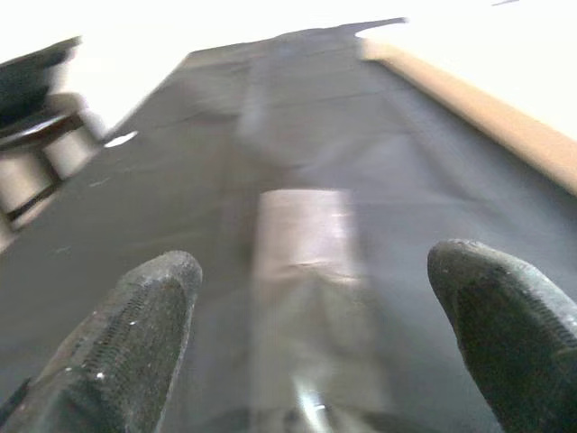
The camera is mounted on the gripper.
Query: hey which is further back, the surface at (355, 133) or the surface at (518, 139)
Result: surface at (355, 133)
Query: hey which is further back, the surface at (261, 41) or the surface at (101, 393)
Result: surface at (261, 41)
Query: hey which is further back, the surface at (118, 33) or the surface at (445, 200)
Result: surface at (118, 33)
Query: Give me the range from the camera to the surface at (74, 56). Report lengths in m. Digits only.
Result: 0.840
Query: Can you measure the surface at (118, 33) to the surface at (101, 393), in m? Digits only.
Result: 0.940
